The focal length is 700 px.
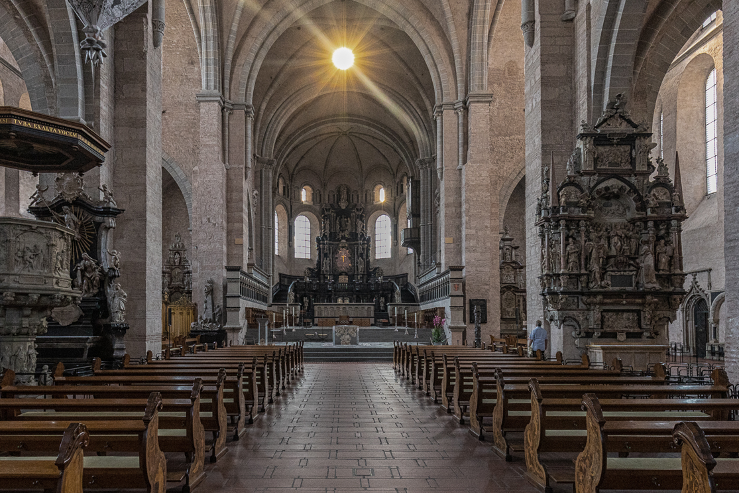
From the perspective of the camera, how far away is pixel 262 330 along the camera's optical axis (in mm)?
26105

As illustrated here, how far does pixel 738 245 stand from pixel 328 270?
36.3m

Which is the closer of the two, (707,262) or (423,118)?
(707,262)

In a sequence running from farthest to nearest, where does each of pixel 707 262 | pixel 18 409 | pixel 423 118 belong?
pixel 423 118 > pixel 707 262 > pixel 18 409

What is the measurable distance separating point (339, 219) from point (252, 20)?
871 inches

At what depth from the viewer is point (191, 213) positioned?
2566 centimetres

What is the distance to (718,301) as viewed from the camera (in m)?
21.6

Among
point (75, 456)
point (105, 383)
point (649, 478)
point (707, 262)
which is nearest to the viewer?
point (75, 456)

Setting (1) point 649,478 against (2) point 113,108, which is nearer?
(1) point 649,478

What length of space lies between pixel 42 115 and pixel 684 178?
21.1 m

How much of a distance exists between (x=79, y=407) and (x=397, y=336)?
896 inches

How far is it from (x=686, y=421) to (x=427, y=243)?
34051 millimetres

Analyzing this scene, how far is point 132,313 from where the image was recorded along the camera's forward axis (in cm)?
1444

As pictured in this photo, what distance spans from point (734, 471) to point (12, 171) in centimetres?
2076

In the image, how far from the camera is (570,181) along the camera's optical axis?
12.5 m

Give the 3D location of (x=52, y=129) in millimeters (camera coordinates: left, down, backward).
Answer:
(4039, -1492, -8715)

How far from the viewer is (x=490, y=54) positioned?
25612 millimetres

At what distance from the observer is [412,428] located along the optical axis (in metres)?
8.05

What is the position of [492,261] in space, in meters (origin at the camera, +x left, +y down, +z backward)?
(-4.28, 0.52, -25.03)

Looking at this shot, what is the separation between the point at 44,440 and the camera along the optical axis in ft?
15.0

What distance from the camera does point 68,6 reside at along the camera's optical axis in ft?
44.6

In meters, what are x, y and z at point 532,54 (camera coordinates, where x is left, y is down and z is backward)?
(-3.60, -4.25, -15.71)

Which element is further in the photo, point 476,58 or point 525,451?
point 476,58
